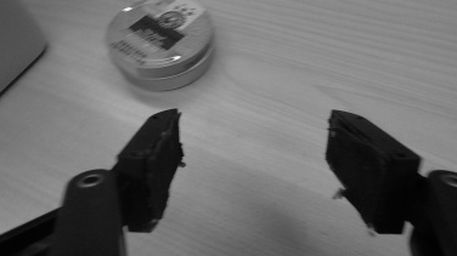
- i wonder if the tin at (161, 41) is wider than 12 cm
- no
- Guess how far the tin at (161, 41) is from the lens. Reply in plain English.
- It's 17 cm away.
